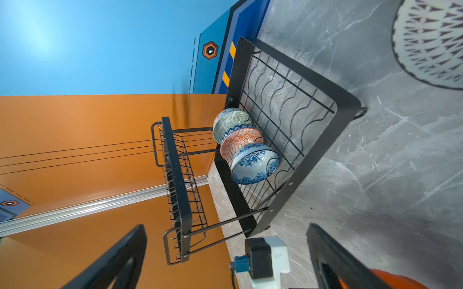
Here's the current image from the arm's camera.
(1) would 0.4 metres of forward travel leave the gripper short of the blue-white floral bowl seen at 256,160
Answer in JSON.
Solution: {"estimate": false}
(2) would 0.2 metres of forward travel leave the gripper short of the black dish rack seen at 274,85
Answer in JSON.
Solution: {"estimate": true}
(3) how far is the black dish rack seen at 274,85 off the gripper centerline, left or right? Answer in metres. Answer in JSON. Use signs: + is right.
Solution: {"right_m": 0.111}
